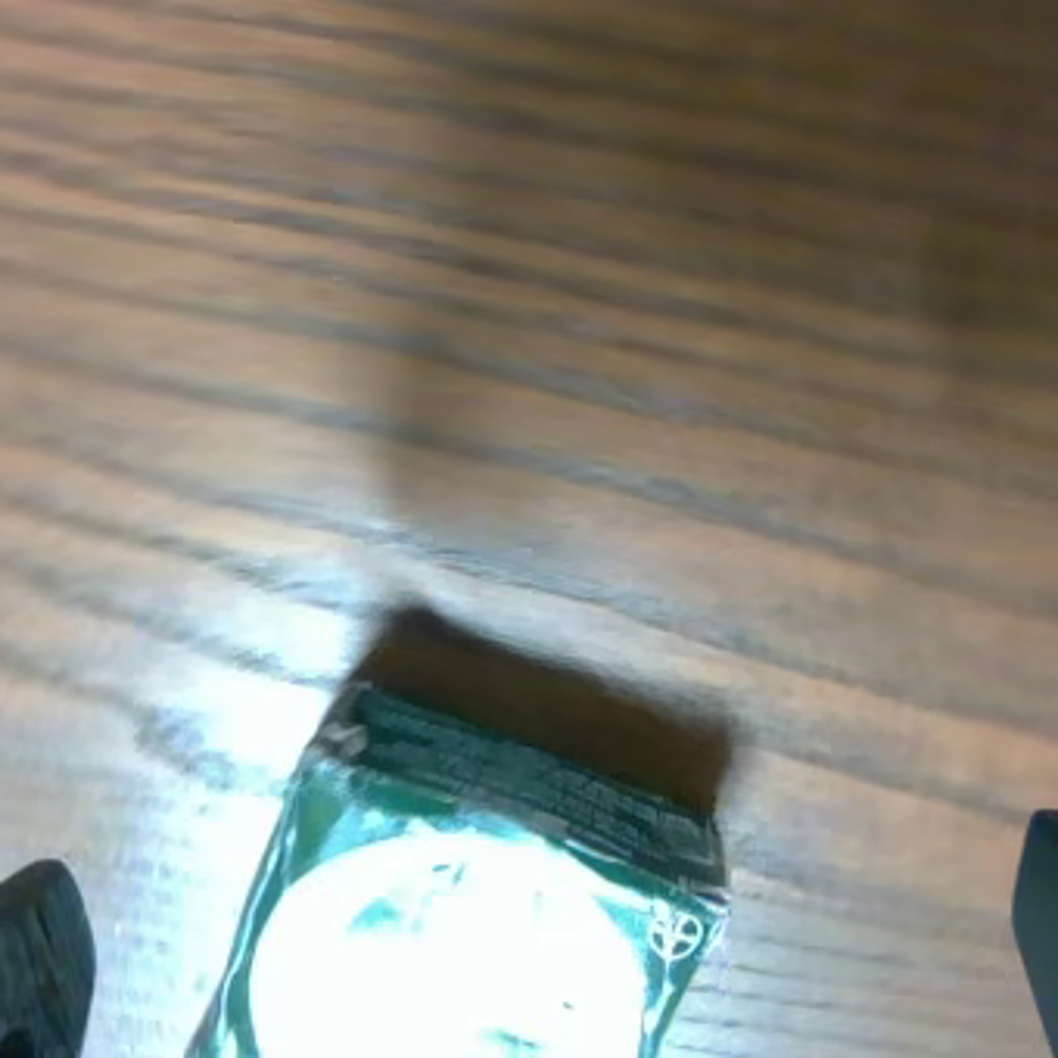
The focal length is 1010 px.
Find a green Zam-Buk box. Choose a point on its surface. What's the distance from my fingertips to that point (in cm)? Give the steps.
Where the fingertips would meet: pixel (520, 926), depth ≈ 9.5 cm
Green Zam-Buk box: pixel (486, 913), depth ≈ 13.5 cm
Ahead = object depth − fingertip depth = 13.5 − 9.5 = 4.0 cm
Right of the fingertips ≈ -0.5 cm
Down from the fingertips ≈ 1.3 cm
Total distance = √(ahead² + right² + down²) = √(4.0² + (-0.5)² + 1.3²) = 4.2 cm
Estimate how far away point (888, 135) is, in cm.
13.4
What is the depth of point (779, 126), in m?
0.135
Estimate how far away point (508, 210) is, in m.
0.140
